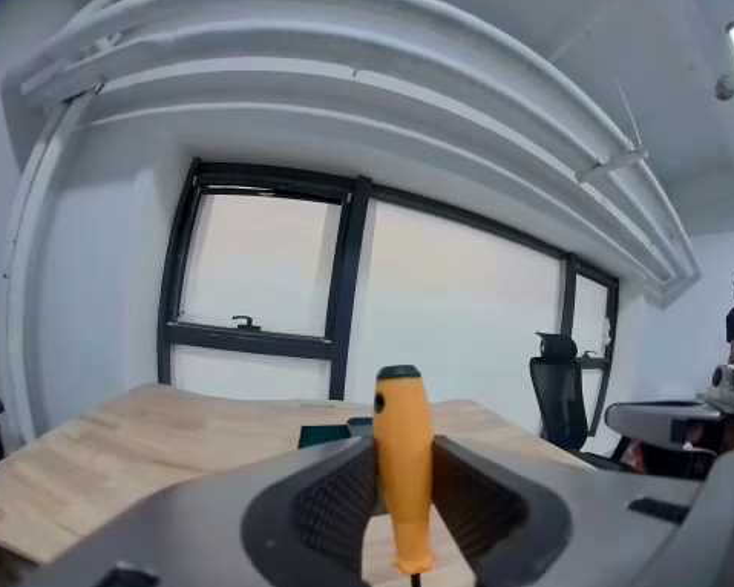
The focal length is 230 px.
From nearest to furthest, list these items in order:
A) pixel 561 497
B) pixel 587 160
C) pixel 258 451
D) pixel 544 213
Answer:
pixel 561 497
pixel 258 451
pixel 587 160
pixel 544 213

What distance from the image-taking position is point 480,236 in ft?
4.301

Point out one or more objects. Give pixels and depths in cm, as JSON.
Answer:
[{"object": "handle", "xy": [403, 457], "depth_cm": 8.9}]

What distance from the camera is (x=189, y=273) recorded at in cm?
99.6

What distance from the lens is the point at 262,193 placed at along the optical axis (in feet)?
3.443

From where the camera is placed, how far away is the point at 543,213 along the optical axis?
1037 mm

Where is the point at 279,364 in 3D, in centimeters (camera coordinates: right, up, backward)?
(-41.6, -32.1, -103.4)

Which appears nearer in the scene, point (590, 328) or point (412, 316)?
point (412, 316)

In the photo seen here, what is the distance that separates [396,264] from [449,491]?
1155 millimetres

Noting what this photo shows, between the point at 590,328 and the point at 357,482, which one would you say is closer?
the point at 357,482

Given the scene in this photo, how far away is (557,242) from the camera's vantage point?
1310 mm

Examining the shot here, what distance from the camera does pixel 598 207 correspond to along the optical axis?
1.057m

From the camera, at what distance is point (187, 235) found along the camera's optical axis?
0.963m

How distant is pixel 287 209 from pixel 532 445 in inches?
53.19

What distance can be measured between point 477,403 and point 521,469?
0.958 metres

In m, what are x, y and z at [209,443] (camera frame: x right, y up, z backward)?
(-0.363, -0.316, -0.404)

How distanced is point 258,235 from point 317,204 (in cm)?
32.0

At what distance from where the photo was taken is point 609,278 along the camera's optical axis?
5.055 ft
